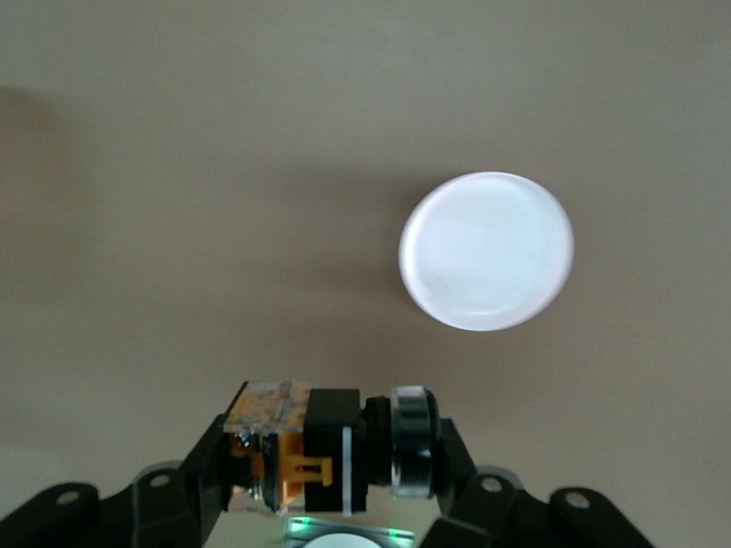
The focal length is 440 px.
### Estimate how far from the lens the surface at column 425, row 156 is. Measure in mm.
478 mm

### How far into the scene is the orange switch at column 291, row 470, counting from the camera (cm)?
12.7 cm

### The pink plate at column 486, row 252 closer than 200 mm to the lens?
No

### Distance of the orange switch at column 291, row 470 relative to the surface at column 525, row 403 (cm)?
51.8 cm

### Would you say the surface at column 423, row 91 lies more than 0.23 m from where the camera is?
Yes

